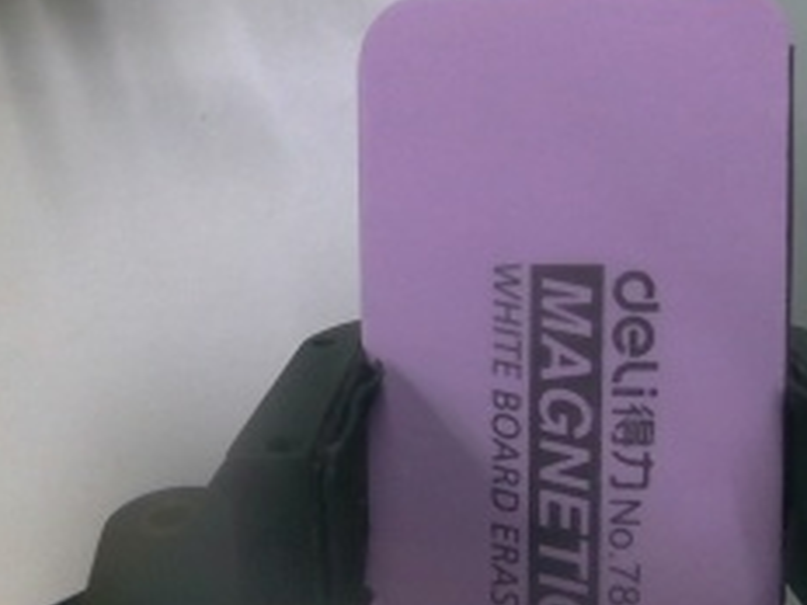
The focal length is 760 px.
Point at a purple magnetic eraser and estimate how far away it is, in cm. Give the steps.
Pixel: (575, 106)
Endpoints: (384, 363), (784, 363)
Apparent size = 784 - 384 = 400 px
Actual size ~ 4.6 cm
Distance = focal length * actual size / apparent size = 760 * 4.6 / 400 = 8.7 cm
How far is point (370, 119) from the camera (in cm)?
9.0
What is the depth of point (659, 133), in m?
0.09
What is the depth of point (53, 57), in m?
0.26
